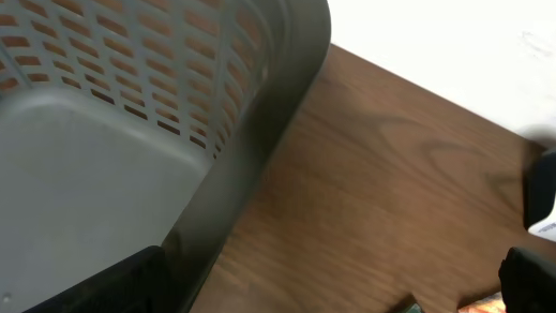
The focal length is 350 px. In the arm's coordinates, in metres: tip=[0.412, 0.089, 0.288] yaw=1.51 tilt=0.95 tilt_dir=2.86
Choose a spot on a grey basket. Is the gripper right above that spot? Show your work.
Grey basket: at (158, 48)
Going straight down, the gripper lands at: (242, 304)
Gap right in the picture ≈ -0.094 m
Gap up in the picture ≈ 0.167 m
Picture right, in the arm's axes = (cos(yaw), sin(yaw)) = (cos(1.51), sin(1.51)) = (0.061, 0.998)
Picture up, in the arm's axes = (-sin(yaw), cos(yaw)) = (-0.998, 0.061)
Move = gap right * picture right + gap up * picture up = -0.094 * (0.061, 0.998) + 0.167 * (-0.998, 0.061) = (-0.172, -0.084) m
New position = tip + move = (0.412, 0.089) + (-0.172, -0.084) = (0.240, 0.005) m
Length of the move = sqrt((-0.172)^2 + (-0.084)^2) = 0.191 m
Lined up (within 0.02 m)? 0.191 >= 0.02, so no
